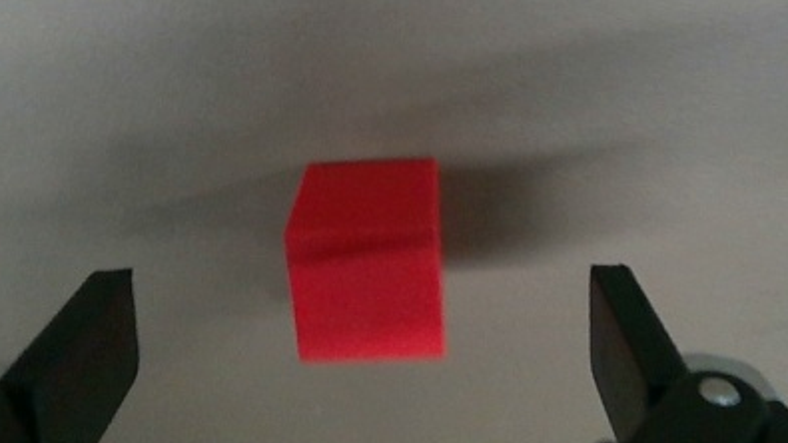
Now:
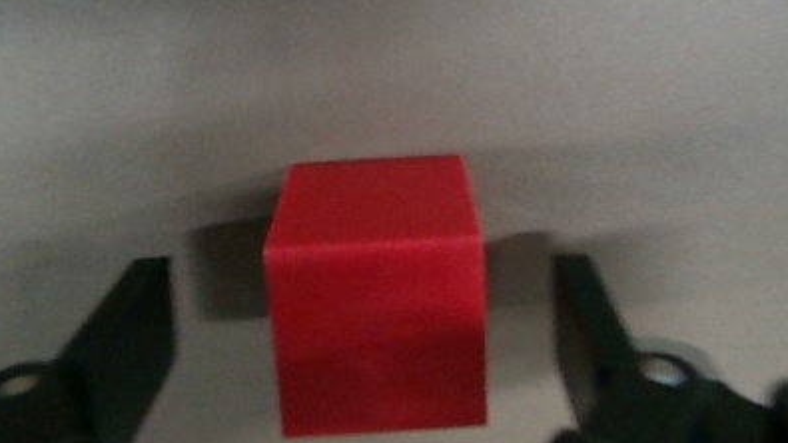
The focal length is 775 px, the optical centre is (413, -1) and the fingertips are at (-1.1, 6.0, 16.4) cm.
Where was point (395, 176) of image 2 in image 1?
[386, 171]
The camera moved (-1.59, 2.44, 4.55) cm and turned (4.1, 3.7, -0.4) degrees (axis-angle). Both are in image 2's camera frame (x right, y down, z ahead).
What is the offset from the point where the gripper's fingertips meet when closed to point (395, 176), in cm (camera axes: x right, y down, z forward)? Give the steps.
Same point in image 1: (386, 171)
Lens distortion: small
Corrected for the turn = (386, 171) rotated by (-4.1, -3.7, 0.4) degrees = (333, 231)
Shift in x = 333 - 395 = -62 px
Pixels from centre = 333 - 413 = -80 px
Depth = (focal length * move right - pixels from centre * move ahead) / shift = (775 * (-1.59) - (-80) * 4.55) / (-62) = (-1232.25 - (-364)) / (-62) = -868.25 / (-62) = 14.0 cm
Right of the camera = (x - centre x) * depth / focal length = (395 - 413) * 14.0 / 775 = -0.3 cm
Down from the camera = (y - centre y) * depth / focal length = (176 - (-1)) * 14.0 / 775 = 3.2 cm
Offset = (right, down, depth) - fingertips = (-0.3, 3.2, 14.0) - (-1.1, 6.0, 16.4) = (0.8, -2.8, -2.4) cm
Between the fingers? no
